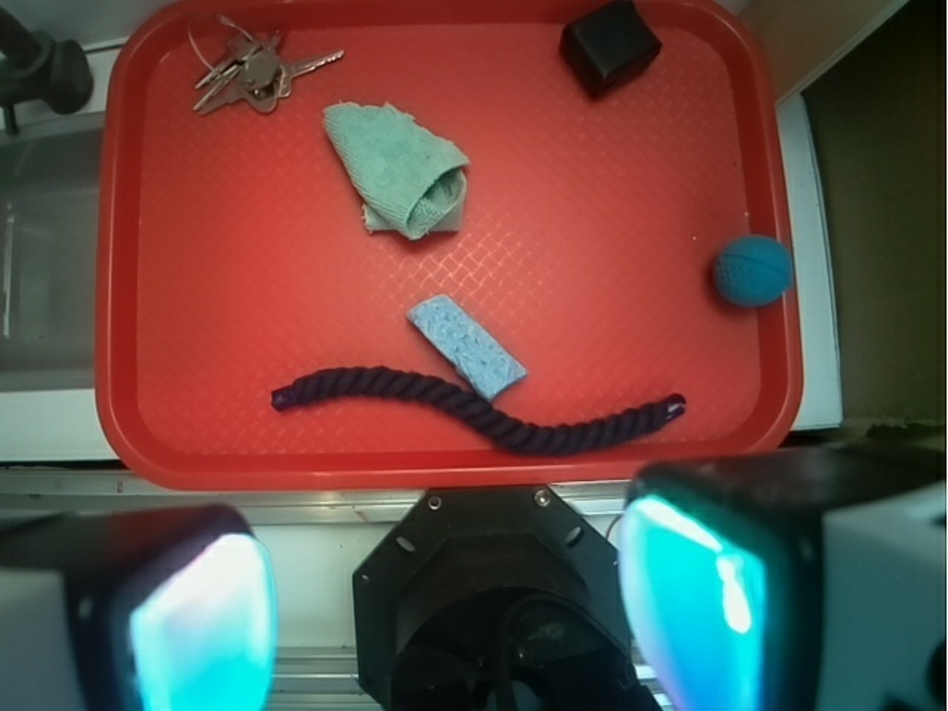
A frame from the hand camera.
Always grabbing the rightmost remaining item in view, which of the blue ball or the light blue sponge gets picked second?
The light blue sponge
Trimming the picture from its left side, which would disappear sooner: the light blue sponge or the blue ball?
The light blue sponge
